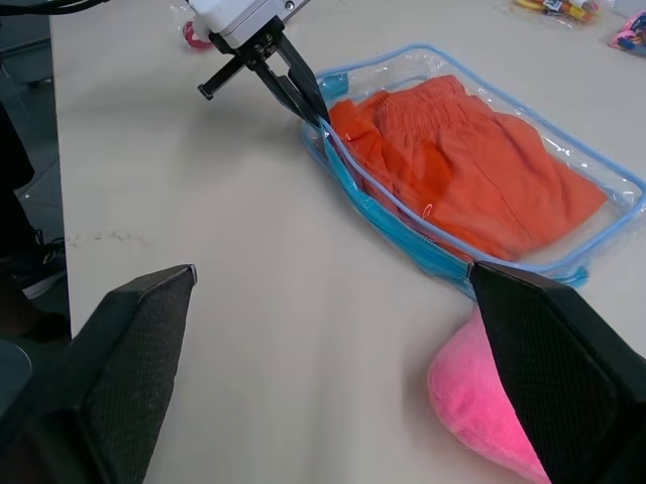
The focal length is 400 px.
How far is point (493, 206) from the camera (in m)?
0.279
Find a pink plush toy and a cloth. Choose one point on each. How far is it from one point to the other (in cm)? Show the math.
Pink plush toy: pixel (469, 400), depth ≈ 17.9 cm
Cloth: pixel (467, 165), depth ≈ 29.6 cm
Gap across the image ≈ 13.7 cm
Depth gap = 29.6 − 17.9 = 11.7 cm
Straight-line distance = √(gap across the image² + depth gap²) = √(13.7² + 11.7²) = 18.0 cm
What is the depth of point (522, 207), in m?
0.282
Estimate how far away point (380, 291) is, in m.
0.259
